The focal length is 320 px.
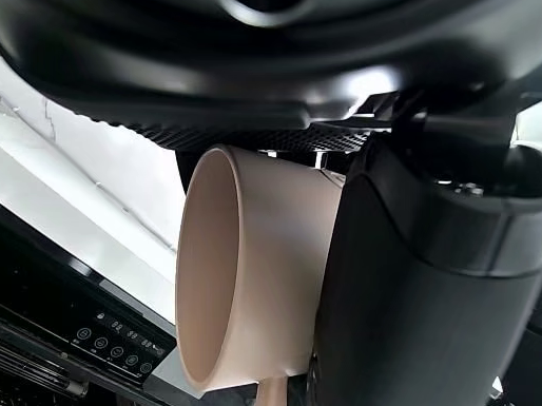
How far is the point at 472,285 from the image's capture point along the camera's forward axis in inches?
2.09

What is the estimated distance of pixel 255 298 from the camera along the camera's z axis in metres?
0.082

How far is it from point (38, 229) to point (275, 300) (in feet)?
1.128

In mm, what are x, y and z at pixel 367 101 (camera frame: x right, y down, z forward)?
(18, -19, 61)

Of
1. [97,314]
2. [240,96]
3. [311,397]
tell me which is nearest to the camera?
[240,96]

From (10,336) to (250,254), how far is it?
410 mm

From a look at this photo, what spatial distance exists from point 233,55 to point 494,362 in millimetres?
72

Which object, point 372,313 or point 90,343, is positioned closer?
point 372,313

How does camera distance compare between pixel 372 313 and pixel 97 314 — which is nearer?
pixel 372 313

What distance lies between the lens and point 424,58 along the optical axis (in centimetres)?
4.8

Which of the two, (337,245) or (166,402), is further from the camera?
(166,402)

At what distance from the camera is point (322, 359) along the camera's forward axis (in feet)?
0.256

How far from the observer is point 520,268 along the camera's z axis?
0.172 ft

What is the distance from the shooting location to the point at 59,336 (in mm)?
374

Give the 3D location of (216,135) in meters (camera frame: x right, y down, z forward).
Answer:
(-0.016, -0.020, 0.098)

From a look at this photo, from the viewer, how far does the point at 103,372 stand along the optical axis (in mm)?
405

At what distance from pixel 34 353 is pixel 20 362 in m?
0.018

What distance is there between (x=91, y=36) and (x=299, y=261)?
66mm

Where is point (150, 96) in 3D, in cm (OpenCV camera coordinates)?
(-2.0, -1.7, 5.4)

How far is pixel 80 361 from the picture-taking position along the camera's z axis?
391mm

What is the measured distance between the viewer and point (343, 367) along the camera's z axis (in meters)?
0.070

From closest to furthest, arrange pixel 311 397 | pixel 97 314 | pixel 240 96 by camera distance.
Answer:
pixel 240 96 < pixel 311 397 < pixel 97 314

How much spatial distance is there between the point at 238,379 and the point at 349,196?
2.39 inches
